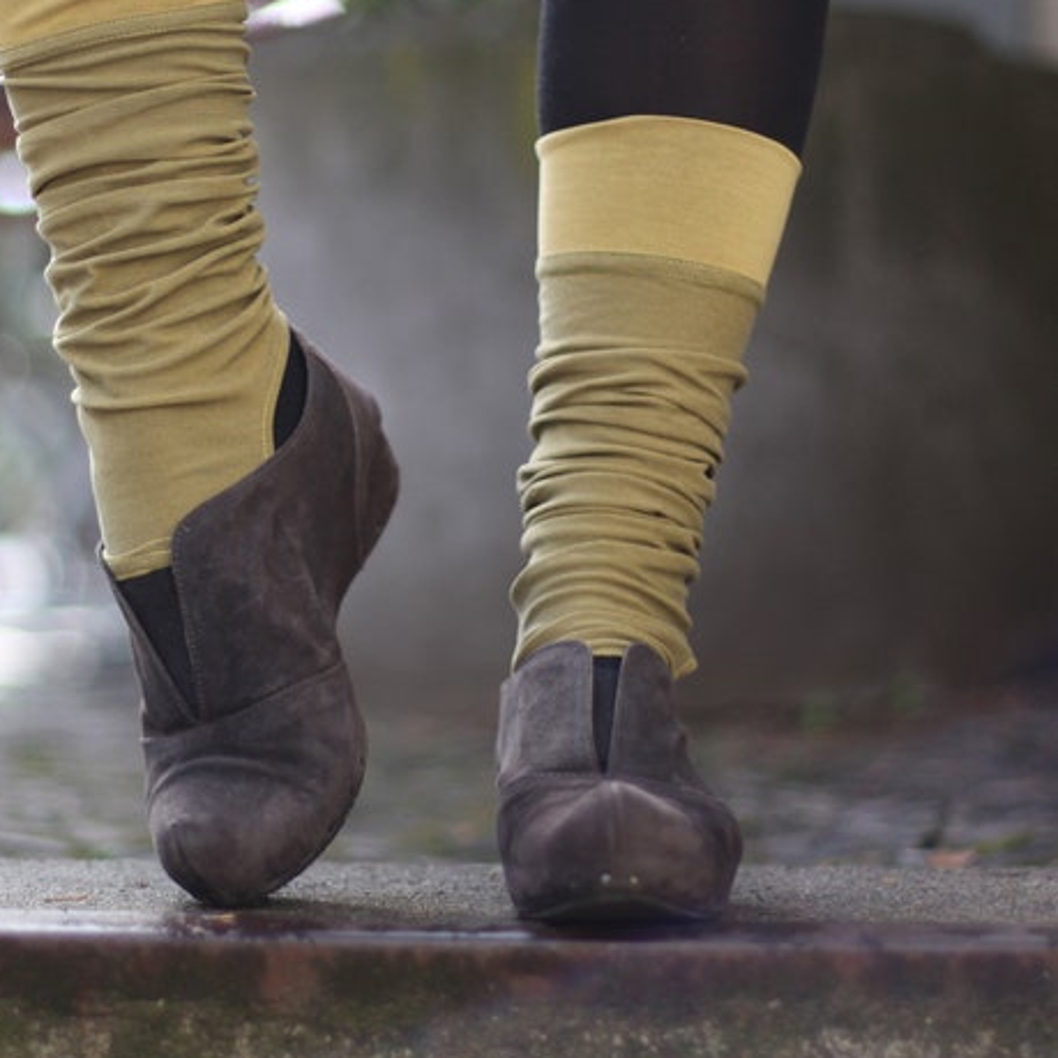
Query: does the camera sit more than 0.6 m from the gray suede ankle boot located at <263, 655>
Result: Yes
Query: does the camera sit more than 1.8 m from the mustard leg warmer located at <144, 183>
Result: No
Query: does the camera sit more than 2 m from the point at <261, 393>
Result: No
